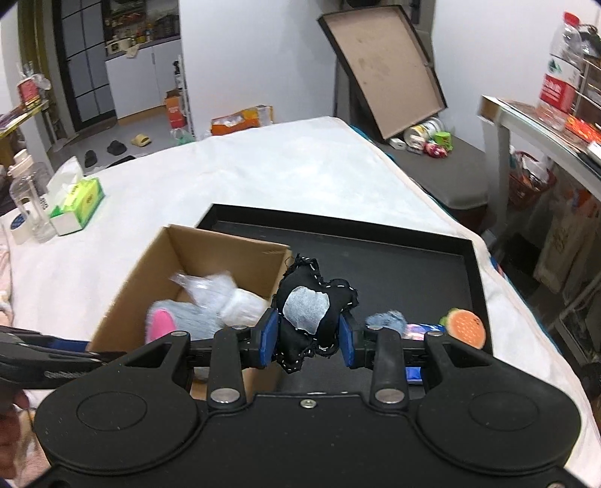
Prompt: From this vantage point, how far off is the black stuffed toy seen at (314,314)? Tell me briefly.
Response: In camera coordinates, the black stuffed toy seen at (314,314) has a depth of 13.3 cm.

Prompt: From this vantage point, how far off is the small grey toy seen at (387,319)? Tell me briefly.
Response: In camera coordinates, the small grey toy seen at (387,319) has a depth of 30.7 cm.

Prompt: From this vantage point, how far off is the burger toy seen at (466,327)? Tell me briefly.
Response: In camera coordinates, the burger toy seen at (466,327) has a depth of 28.4 cm.

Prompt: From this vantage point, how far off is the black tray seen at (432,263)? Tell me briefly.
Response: In camera coordinates, the black tray seen at (432,263) has a depth of 38.9 cm.

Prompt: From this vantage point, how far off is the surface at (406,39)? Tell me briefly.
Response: In camera coordinates, the surface at (406,39) has a depth of 71.2 cm.

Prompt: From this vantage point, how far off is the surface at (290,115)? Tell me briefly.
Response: In camera coordinates, the surface at (290,115) has a depth of 162.9 cm.

